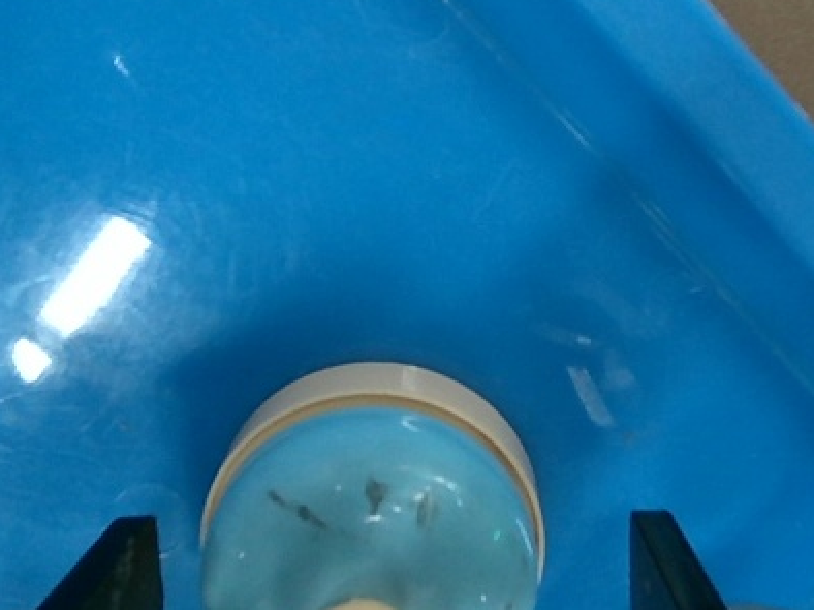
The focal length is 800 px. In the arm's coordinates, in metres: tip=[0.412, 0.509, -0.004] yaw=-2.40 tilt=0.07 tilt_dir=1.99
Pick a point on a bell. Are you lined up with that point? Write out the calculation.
Bell: pixel (374, 557)
Going straight down, the gripper lands at: (393, 528)
Error right in the image ≈ 0.001 m
Error up in the image ≈ 0.016 m (as if seen from straight overhead; perspective puts the point's pixel below the landing spot)
Image right, in the arm's axes = (cos(yaw), sin(yaw)) = (cos(-2.40), sin(-2.40)) = (-0.737, -0.675)
Image up, in the arm's axes = (-sin(yaw), cos(yaw)) = (0.675, -0.737)
Move = error right · image right + error up · image up = 0.001 · (-0.737, -0.675) + 0.016 · (0.675, -0.737) = (0.010, -0.012) m
Target = tip + move = (0.412, 0.509) + (0.010, -0.012) = (0.422, 0.497) m
Length of the move = √(0.010² + (-0.012)²) = 0.016 m
Lined up (within 0.02 m)? 0.016 < 0.02, so yes
